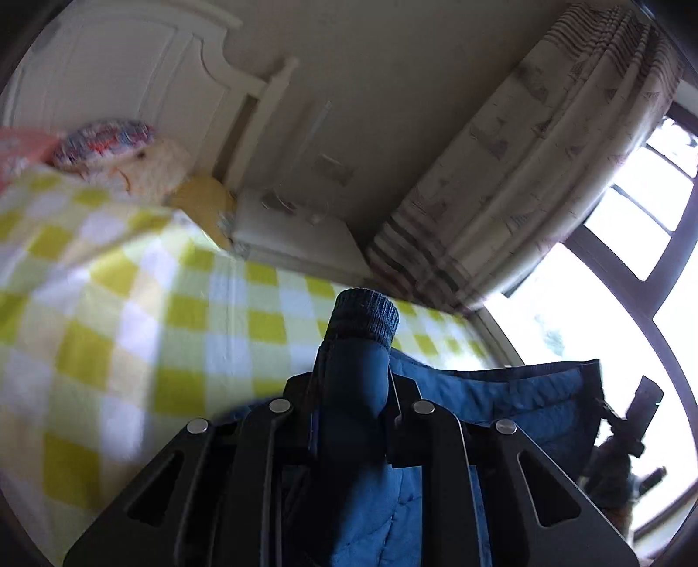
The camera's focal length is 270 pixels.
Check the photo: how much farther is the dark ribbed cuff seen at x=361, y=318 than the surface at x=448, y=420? About 3.5 centimetres
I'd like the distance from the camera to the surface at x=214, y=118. About 73.2 centimetres
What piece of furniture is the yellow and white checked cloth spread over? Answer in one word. Bed
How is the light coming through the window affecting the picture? The window is overexposed to bright white, while the rest of the room looks rather dim.
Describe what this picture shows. A gripper holds a dark blue padded garment in front of a bed with a yellow and white checked cover, with a patterned curtain and a bright window to the right.
